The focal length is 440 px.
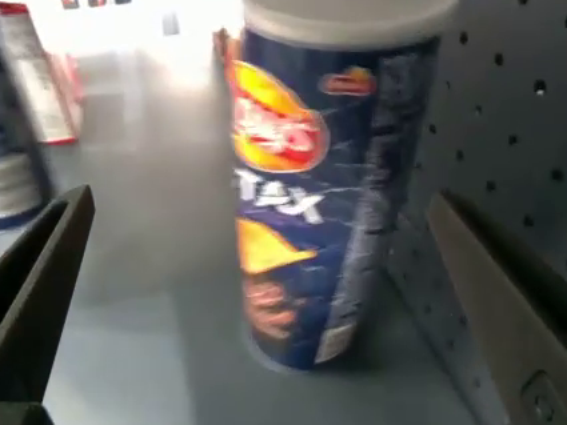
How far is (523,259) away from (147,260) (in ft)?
0.906

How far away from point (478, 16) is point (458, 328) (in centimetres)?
16.5

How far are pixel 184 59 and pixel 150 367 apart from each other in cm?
42.6

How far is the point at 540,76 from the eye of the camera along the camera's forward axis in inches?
7.31

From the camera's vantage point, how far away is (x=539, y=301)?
3.56 inches

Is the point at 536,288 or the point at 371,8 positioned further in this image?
the point at 371,8

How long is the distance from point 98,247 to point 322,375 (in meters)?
0.194

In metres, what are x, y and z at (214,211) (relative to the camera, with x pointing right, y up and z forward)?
(-0.060, 0.001, 0.368)

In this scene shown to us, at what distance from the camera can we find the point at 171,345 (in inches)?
10.86

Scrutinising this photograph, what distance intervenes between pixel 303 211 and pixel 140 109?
1.178 ft

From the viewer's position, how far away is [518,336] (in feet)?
0.294

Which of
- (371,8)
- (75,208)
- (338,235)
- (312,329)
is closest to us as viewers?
(75,208)

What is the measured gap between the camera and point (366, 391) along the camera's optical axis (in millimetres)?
264

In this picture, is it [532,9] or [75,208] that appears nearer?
[75,208]

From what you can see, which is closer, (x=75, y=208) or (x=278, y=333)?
(x=75, y=208)

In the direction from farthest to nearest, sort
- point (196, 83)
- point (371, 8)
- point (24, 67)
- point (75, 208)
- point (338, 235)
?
point (196, 83), point (24, 67), point (338, 235), point (371, 8), point (75, 208)

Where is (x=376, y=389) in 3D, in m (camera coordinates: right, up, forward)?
(0.054, -0.106, 0.265)

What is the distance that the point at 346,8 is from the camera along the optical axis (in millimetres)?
133

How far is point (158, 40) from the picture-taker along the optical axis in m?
0.613

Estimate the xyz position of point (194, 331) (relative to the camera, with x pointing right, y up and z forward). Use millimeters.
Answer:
(-60, -80, 284)

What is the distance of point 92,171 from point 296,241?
0.278 metres

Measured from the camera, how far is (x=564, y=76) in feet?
0.575

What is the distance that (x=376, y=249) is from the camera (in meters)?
0.195
